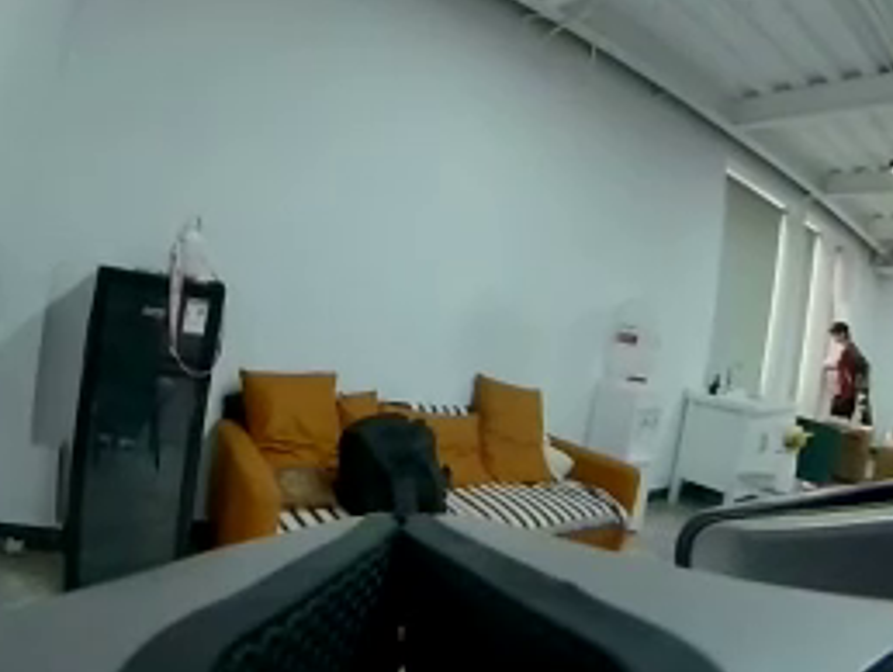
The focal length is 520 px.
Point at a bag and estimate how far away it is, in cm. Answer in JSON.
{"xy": [389, 462], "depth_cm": 151.5}
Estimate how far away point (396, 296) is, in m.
2.16
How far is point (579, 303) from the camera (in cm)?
265.1
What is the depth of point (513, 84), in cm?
243.7
